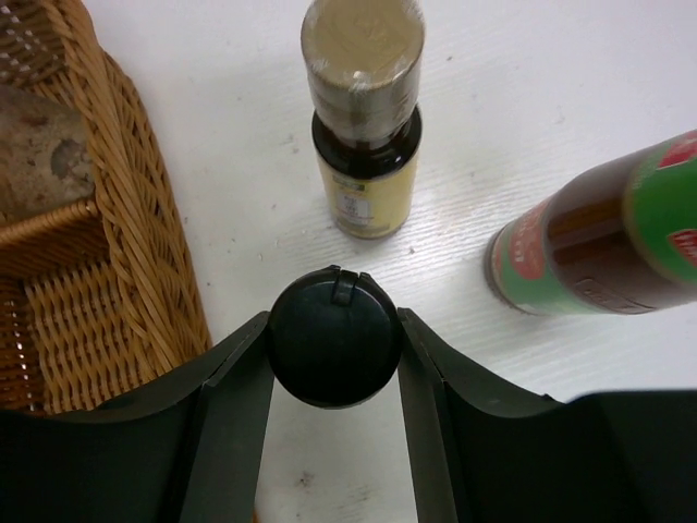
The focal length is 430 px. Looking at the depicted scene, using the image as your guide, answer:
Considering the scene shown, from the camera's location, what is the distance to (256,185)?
9.81 inches

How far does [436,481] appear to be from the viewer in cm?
8.1

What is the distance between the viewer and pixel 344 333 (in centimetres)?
12.8

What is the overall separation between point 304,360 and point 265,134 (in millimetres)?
167

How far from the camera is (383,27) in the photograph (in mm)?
94

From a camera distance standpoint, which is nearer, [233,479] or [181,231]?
[233,479]

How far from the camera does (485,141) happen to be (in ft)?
0.805

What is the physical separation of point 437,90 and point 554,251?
14.3 cm

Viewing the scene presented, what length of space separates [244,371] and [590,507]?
8.1 centimetres

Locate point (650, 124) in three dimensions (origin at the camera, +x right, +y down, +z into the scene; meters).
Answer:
(0.172, -0.080, 0.242)

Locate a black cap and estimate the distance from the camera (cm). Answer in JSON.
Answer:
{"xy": [334, 337], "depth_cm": 12.8}

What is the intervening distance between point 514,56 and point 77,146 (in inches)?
10.13

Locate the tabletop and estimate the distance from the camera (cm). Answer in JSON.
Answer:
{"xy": [522, 109], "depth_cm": 24.7}

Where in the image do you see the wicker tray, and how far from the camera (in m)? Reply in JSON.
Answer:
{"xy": [131, 271], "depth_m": 0.186}

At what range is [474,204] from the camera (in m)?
0.241

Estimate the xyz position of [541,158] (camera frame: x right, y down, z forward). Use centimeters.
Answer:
(10.9, -6.1, 24.2)

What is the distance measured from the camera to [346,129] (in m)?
0.113

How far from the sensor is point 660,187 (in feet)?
0.332

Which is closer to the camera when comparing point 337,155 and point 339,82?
point 339,82

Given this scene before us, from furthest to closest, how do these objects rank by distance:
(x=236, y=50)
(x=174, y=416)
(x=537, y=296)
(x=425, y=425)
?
(x=236, y=50), (x=537, y=296), (x=425, y=425), (x=174, y=416)
